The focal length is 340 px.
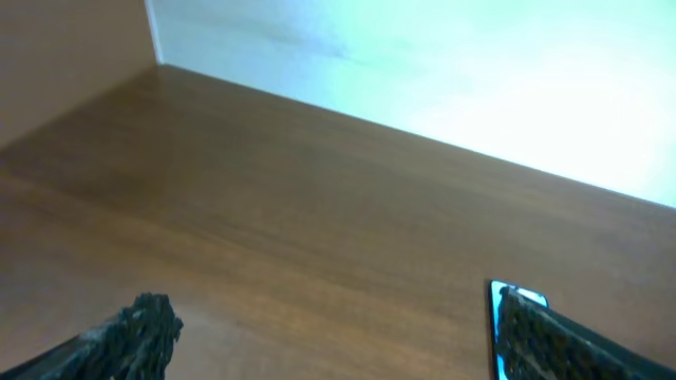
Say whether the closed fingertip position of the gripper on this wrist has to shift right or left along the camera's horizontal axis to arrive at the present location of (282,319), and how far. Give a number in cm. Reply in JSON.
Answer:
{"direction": "left", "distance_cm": 6.0}

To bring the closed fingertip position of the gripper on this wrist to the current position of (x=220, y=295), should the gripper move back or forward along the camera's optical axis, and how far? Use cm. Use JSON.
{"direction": "forward", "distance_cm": 28.1}

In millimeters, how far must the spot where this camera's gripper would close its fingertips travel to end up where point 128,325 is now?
50

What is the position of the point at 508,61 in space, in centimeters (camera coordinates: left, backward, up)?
(-30.1, -60.4, 22.9)

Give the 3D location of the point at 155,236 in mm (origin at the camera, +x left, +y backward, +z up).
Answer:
(223, -416, -56)

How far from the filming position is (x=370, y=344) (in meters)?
0.365

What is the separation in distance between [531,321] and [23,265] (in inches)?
18.62

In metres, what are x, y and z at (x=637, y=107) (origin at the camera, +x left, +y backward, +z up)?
(-0.528, -0.600, 0.148)

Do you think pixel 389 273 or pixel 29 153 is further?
pixel 29 153

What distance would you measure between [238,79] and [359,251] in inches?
19.76

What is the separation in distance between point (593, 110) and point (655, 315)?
1.160 ft

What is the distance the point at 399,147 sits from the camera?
2.211ft

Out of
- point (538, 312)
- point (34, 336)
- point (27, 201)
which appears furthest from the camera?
point (27, 201)

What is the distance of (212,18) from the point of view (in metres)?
0.680

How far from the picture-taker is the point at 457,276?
0.460 metres

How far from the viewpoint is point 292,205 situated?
501mm

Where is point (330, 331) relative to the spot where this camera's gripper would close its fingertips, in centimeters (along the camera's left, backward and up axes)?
(0.8, -27.3, -11.8)

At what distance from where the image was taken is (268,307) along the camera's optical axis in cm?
37.6

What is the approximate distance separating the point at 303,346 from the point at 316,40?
54.5 centimetres

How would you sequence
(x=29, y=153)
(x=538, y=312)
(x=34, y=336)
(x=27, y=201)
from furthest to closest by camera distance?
(x=29, y=153)
(x=27, y=201)
(x=34, y=336)
(x=538, y=312)

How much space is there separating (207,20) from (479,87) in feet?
1.799

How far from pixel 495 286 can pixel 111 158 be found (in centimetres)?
57.3

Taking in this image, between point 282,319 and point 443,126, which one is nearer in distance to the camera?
point 282,319

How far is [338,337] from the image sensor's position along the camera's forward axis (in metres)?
0.365

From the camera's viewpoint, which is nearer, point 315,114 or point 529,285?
point 529,285

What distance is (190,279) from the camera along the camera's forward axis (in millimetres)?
384

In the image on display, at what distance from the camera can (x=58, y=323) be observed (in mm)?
324
